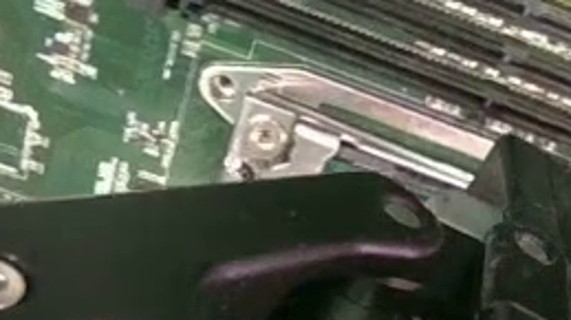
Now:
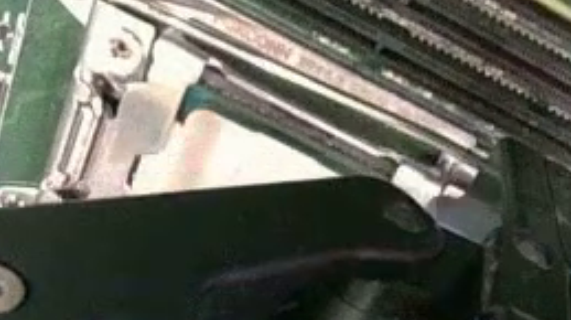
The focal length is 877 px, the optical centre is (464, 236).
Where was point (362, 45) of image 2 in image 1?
[473, 103]
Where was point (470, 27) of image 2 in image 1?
[563, 74]
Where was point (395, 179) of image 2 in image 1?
hidden
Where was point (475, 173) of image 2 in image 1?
out of view
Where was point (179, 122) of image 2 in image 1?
hidden
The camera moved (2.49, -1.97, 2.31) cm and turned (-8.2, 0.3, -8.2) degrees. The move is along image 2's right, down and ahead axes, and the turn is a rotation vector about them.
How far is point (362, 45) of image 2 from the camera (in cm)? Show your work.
Match in image 1: (473, 103)
Lens distortion: small
With the camera's turn undone = (473, 103) rotated by (8.2, -0.3, 8.2) degrees = (497, -26)
Disparity in x = 497 - 362 = 135 px
Pixels from centre = 497 - 464 = 33 px
Depth = (focal length * move right - pixels from centre * move ahead) / disparity = (877 * 2.49 - 33 * 2.31) / 135 = (2183.73 - 76.23) / 135 = 2107.5 / 135 = 15.6 cm
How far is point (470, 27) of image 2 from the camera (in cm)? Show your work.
Match in image 1: (563, 74)
Lens distortion: small
With the camera's turn undone = (563, 74) rotated by (8.2, -0.3, 8.2) degrees = (594, -43)
Disparity in x = 594 - 470 = 124 px
Pixels from centre = 594 - 464 = 130 px
Depth = (focal length * move right - pixels from centre * move ahead) / disparity = (877 * 2.49 - 130 * 2.31) / 124 = (2183.73 - 300.3) / 124 = 1883.43 / 124 = 15.2 cm
